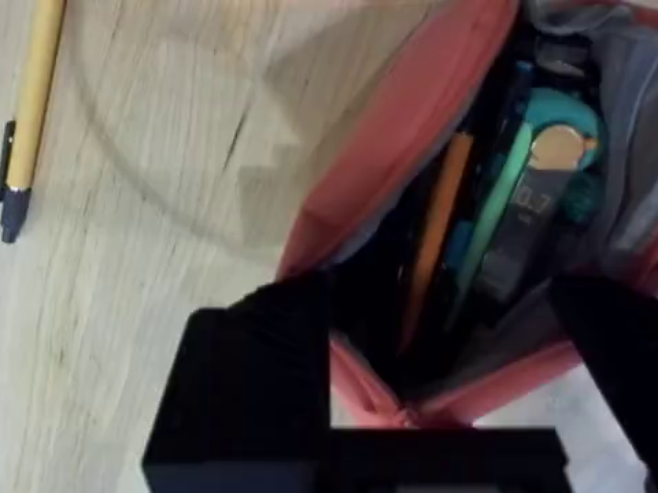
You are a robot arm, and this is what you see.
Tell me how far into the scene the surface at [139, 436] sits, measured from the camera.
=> That's 32.5 cm.
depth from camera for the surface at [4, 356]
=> It's roughly 30.1 cm from the lens.
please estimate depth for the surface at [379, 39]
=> About 22.5 cm from the camera.
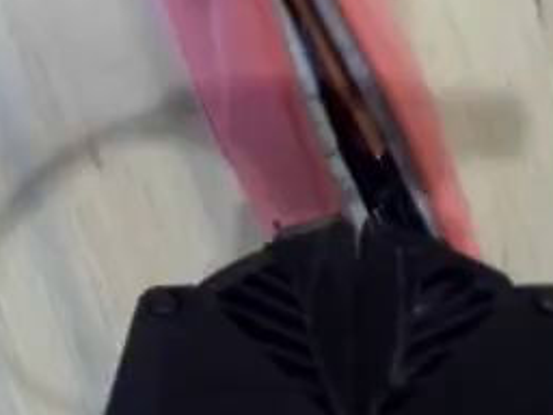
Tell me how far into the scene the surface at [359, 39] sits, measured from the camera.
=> That's 25.7 cm.
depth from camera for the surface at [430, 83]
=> It's roughly 35.4 cm from the lens.
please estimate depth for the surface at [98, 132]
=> About 35.4 cm from the camera.
